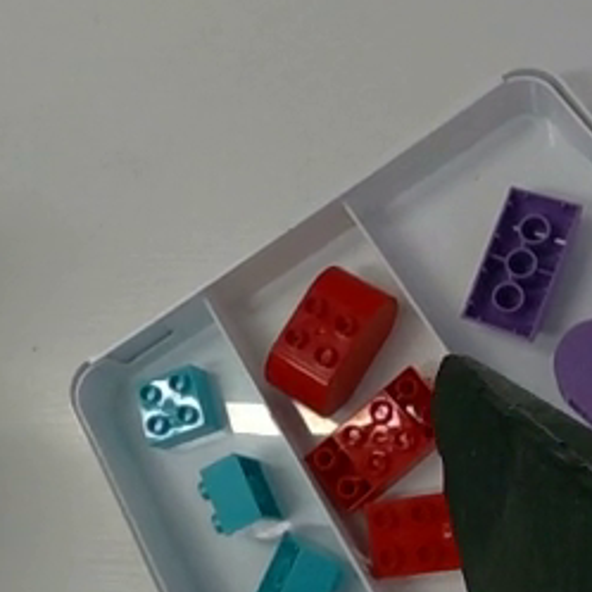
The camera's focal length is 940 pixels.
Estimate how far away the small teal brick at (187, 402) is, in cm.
44.5
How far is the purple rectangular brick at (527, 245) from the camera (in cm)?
41.7
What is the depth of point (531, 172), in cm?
43.2
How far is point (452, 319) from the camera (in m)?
0.426
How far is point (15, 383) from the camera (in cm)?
51.2
